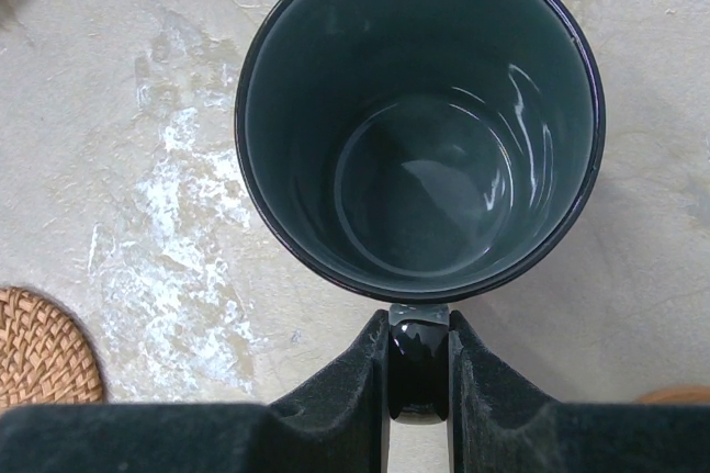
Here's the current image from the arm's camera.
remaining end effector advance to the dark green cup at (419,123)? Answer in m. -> 0.066
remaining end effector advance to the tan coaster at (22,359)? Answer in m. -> 0.016
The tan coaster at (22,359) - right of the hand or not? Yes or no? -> no
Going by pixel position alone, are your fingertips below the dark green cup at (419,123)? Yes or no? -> yes
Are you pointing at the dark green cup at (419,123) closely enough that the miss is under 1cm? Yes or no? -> no
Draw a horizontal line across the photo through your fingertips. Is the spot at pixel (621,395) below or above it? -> below
